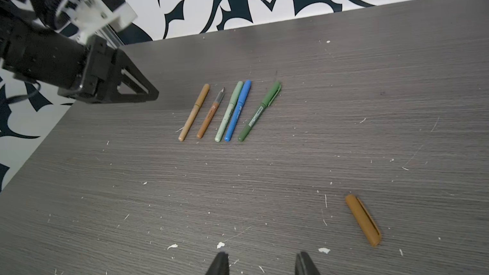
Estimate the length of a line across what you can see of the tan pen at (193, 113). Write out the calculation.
Actual span: about 13.9 cm
Edge pixels: (180, 141), (208, 84)
Span in pixels = sqrt((208 - 180)^2 + (141 - 84)^2) = 64 px
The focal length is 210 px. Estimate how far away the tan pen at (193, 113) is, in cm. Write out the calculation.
Distance from the camera = focal length * actual span / span in pixels = 210 * 13.9 / 64 = 45.6 cm
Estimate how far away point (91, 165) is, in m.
0.46
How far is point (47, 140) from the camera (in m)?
0.56
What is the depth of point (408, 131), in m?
0.31
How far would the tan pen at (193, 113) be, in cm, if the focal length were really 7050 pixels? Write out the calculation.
Distance from the camera = focal length * actual span / span in pixels = 7050 * 13.9 / 64 = 1531.2 cm
